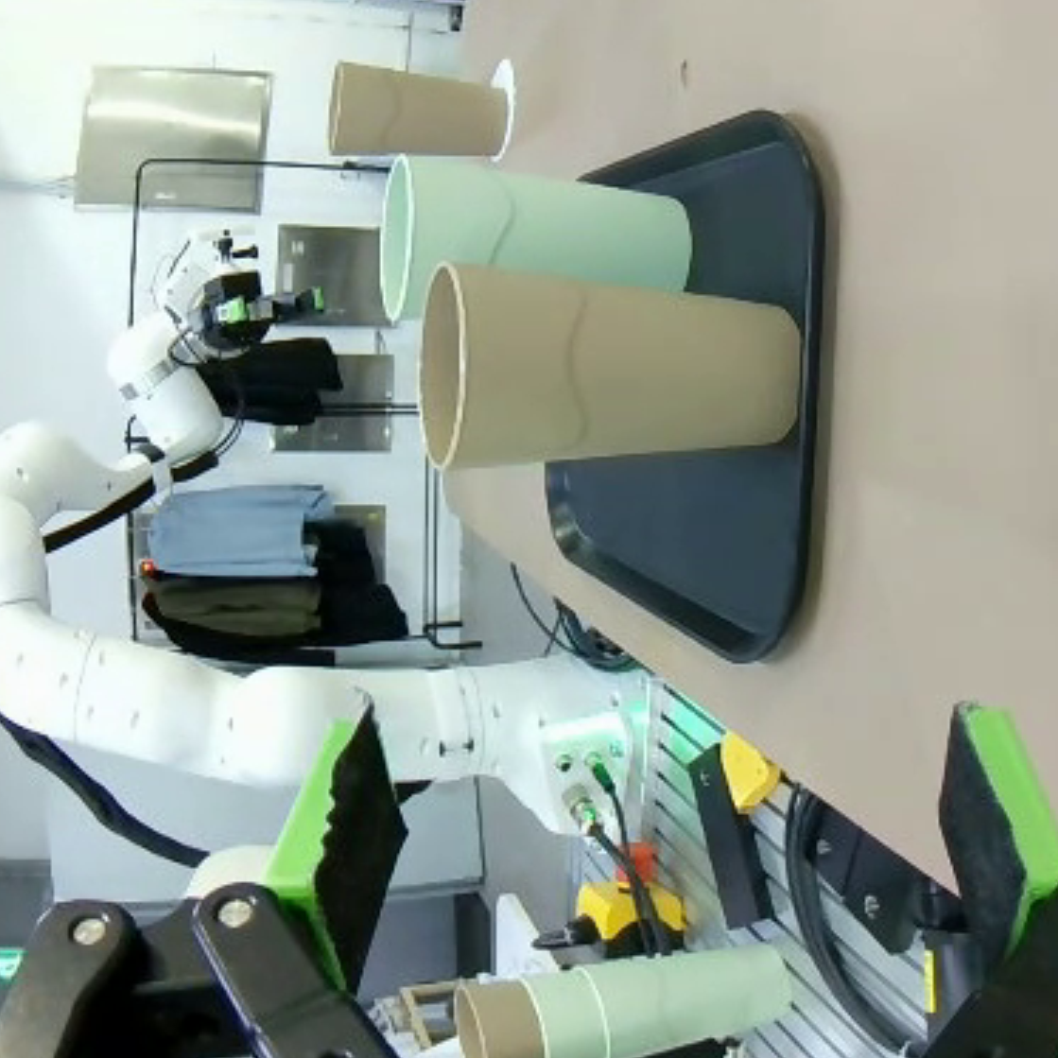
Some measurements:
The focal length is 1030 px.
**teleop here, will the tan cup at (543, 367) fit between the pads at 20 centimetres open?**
Yes.

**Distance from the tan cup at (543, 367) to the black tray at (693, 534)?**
18.9 centimetres.

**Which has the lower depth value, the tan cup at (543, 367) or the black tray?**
The tan cup.

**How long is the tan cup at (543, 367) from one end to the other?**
16.9 centimetres.

